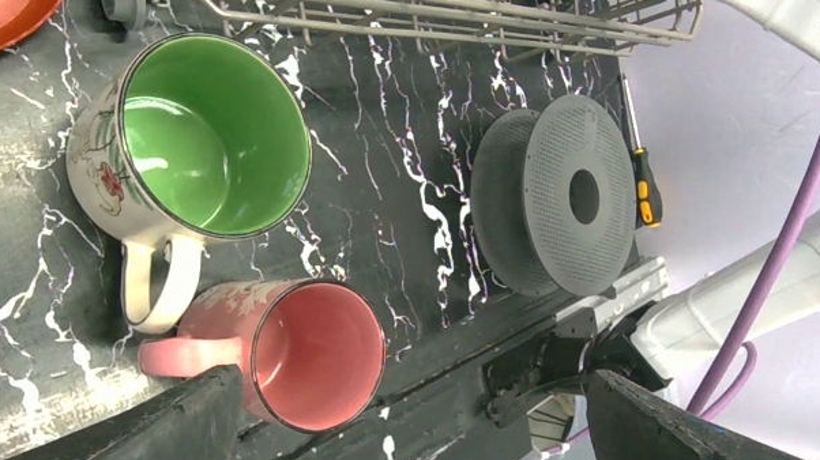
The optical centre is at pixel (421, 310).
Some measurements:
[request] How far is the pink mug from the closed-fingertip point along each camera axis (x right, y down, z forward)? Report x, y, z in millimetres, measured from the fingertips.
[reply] -87, -5, 263
